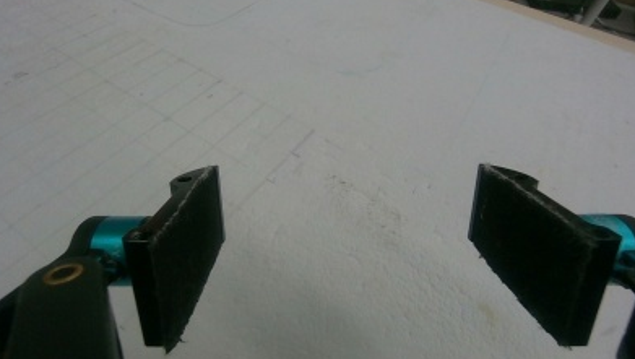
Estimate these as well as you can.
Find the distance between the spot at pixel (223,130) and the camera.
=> 21.4 cm from the camera.
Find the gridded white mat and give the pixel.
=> (356,85)
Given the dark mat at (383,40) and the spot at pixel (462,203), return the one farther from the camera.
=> I can't see the dark mat here.
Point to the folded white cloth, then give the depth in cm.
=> There isn't a folded white cloth in this view.
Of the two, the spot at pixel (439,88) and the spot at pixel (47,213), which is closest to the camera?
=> Should be the spot at pixel (47,213).
